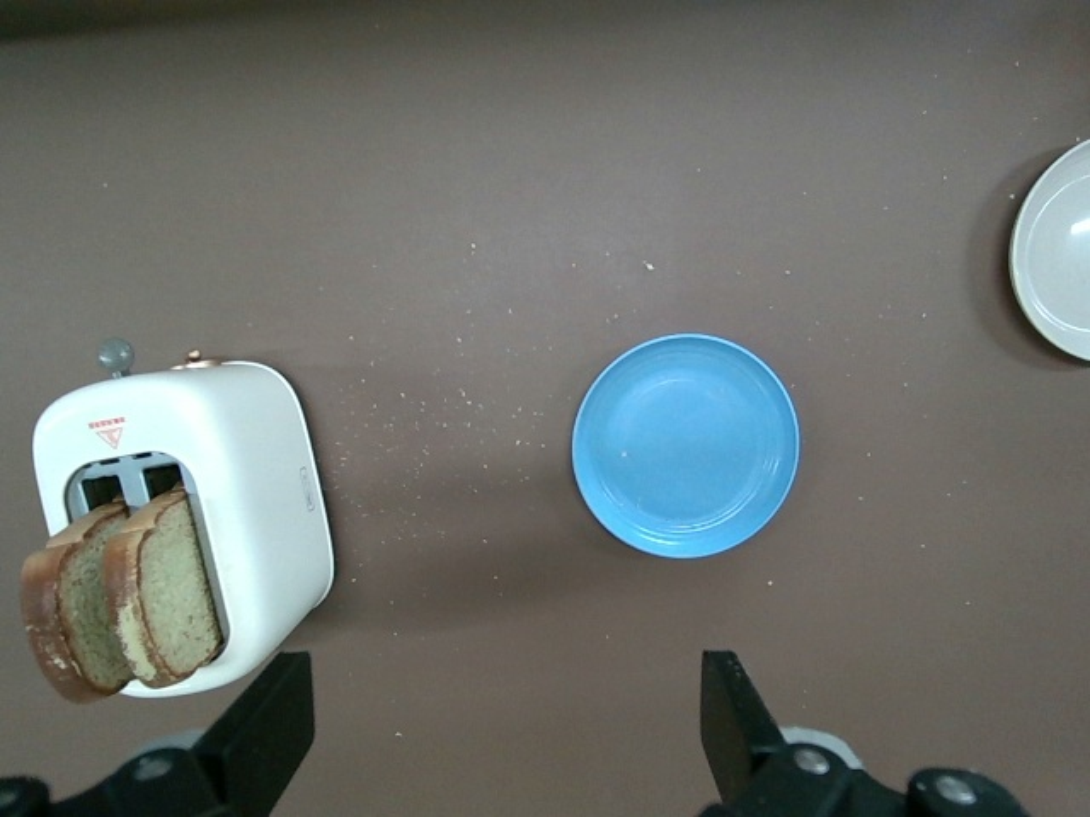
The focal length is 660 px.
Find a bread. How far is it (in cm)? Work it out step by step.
Location: (74, 642)
Edges: (73, 524), (78, 701)
Size in the image = sqrt((78 - 73)^2 + (701 - 524)^2) = 177 px
True size ≈ 10.3 cm
Distance = focal length * true size / size in the image = 660 * 10.3 / 177 = 38.4 cm
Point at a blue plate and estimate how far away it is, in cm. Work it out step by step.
Location: (687, 424)
Edges: (605, 526), (765, 366)
Size in the image = sqrt((765 - 605)^2 + (526 - 366)^2) = 226 px
True size ≈ 19.7 cm
Distance = focal length * true size / size in the image = 660 * 19.7 / 226 = 57.5 cm
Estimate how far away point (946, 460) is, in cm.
60.3
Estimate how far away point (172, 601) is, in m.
0.401
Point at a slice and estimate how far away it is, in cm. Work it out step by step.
Location: (167, 630)
Edges: (138, 511), (180, 680)
Size in the image = sqrt((180 - 138)^2 + (680 - 511)^2) = 174 px
True size ≈ 10.4 cm
Distance = focal length * true size / size in the image = 660 * 10.4 / 174 = 39.4 cm
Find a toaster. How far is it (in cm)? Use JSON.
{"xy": [217, 426], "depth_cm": 43.8}
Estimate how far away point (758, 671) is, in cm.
62.4
